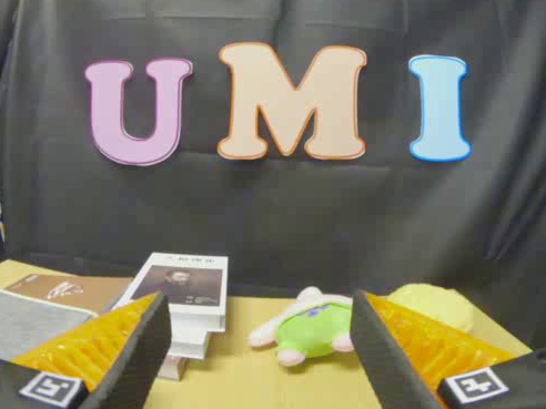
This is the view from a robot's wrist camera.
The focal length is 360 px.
Kindly provide the distance between the surface at [21, 225] and the plush toy located at [315, 329]. In m, please.
Answer: roughly 0.928 meters
What's the range from the camera to the plush toy located at [315, 329] in m?
Answer: roughly 0.521 meters
Tell me how far into the scene the surface at [21, 225] sits, measured from the camera. In m, please.
Answer: roughly 0.925 meters
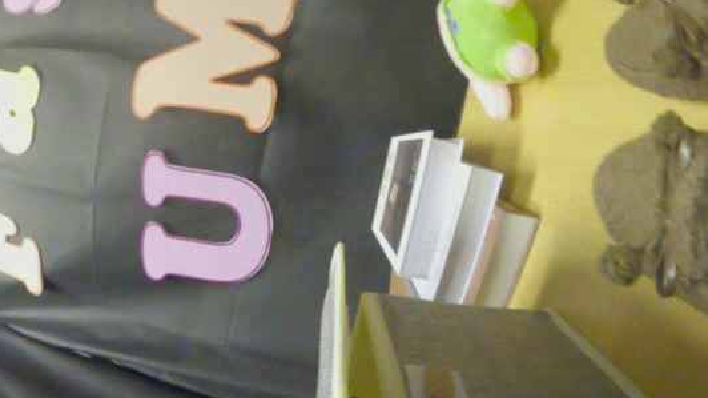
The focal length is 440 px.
Kindly provide the distance between the surface at [478, 200] and the surface at [72, 312]. In m, please.
Answer: roughly 1.066 meters
What's the range from the camera to the surface at [536, 246] in m?
Answer: roughly 0.380 meters
Tell me how far into the scene the surface at [478, 200] sits, measured from the camera. In m, please.
Answer: roughly 0.383 meters
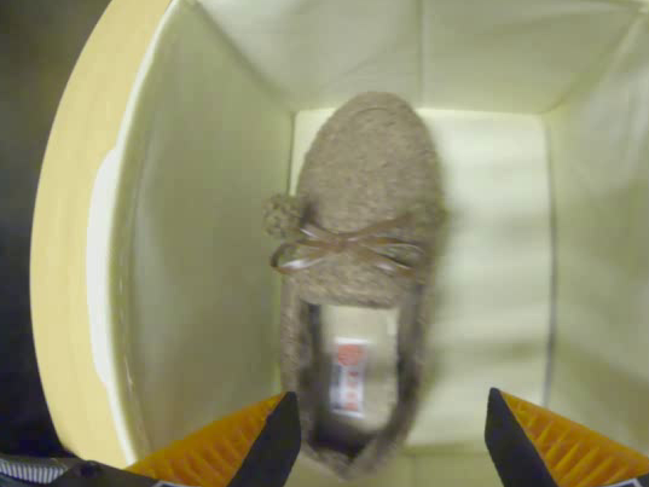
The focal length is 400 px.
Kindly provide the distance between the surface at [319, 192] and the surface at [167, 175]. In m, please.
Answer: roughly 0.086 meters
What's the range from the camera to the surface at [135, 103] in m?
Answer: roughly 0.124 meters
Tell me how far into the scene the surface at [474, 88] sits, measured from the camera. In m, please.
Answer: roughly 0.212 meters
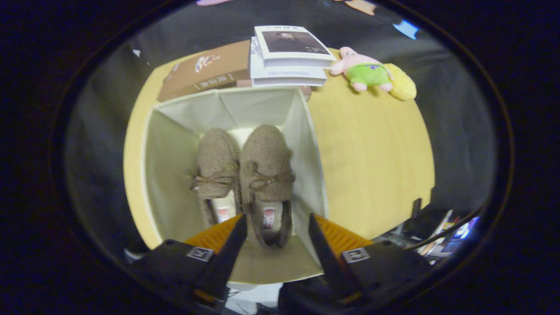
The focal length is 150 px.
Kindly provide the distance between the yellow wooden table located at [370, 157] and the open cream fabric storage box located at [170, 161]. In m, please.
Answer: roughly 0.439 meters
What's the range from the camera to the open cream fabric storage box located at [170, 161] in m?
Answer: roughly 0.173 meters
Tell me how far into the scene the surface at [343, 120] sits, measured from the camera. In m, please.
Answer: roughly 0.346 meters
